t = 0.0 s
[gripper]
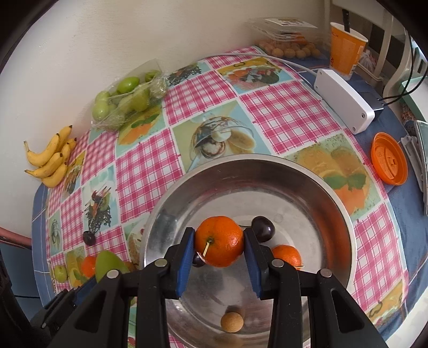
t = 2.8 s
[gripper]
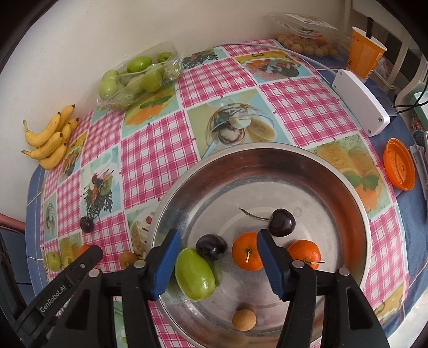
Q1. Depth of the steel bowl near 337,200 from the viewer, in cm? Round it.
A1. Roughly 14 cm from the viewpoint.

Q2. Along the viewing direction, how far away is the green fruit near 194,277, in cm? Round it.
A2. Somewhere near 14 cm.

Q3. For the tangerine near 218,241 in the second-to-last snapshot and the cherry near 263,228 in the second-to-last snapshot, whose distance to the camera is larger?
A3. The farther one is the cherry.

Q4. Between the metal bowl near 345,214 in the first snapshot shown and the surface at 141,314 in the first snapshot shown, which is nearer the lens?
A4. The surface at 141,314 in the first snapshot shown is nearer the lens.

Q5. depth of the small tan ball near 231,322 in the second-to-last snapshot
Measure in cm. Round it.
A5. About 13 cm.

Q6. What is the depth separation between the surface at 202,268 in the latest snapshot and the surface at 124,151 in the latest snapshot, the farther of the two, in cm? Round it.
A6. That's about 10 cm.

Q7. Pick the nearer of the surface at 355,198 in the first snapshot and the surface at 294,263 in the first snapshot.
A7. The nearer one is the surface at 294,263 in the first snapshot.

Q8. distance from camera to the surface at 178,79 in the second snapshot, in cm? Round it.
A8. 27 cm, roughly.

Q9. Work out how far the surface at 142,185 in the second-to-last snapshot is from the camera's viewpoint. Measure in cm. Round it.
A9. Depth: 23 cm.

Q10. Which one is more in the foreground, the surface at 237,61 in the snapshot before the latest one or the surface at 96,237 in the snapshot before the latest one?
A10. The surface at 96,237 in the snapshot before the latest one.

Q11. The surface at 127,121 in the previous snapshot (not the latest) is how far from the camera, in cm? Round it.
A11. Approximately 30 cm.

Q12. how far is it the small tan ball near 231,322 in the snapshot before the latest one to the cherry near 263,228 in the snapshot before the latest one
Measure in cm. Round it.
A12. Just about 11 cm.

